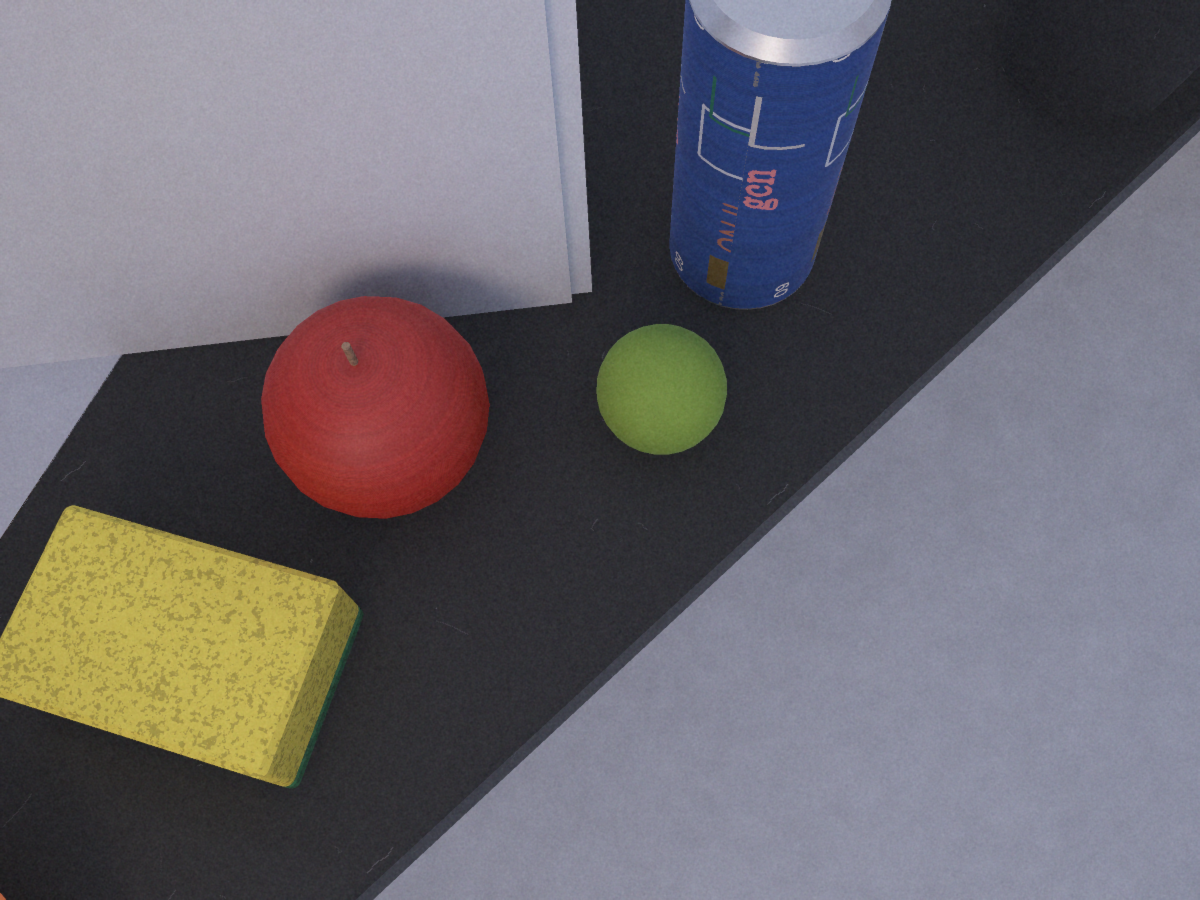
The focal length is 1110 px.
Along the camera's viewing axis, the ball at x=661, y=389 is 342 mm out.
The estimated depth of the sponge at x=179, y=645 from the camera is 321 mm.
From the image, the width of the ball at x=661, y=389 is estimated at 41 mm.
